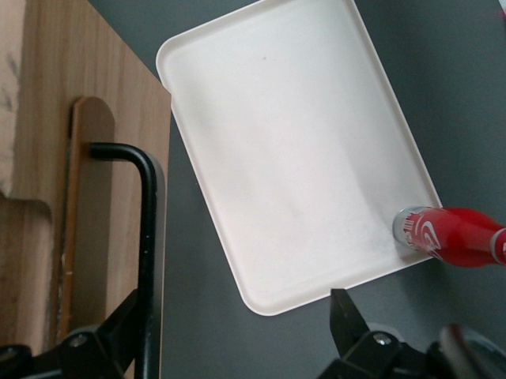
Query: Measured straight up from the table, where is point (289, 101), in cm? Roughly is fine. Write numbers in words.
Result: zero centimetres
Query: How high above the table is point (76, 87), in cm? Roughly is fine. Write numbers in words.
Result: twenty-eight centimetres
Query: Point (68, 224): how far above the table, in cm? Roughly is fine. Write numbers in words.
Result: twenty-eight centimetres
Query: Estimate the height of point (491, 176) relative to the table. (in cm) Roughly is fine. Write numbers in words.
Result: zero centimetres
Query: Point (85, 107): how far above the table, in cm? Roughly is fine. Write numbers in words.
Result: twenty-seven centimetres
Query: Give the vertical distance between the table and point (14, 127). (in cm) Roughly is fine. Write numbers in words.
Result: thirty centimetres
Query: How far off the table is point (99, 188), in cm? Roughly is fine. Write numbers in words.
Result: twenty-six centimetres
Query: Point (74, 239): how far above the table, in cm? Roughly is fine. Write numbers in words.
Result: twenty-eight centimetres
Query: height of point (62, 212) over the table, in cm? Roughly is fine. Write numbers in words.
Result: twenty-eight centimetres
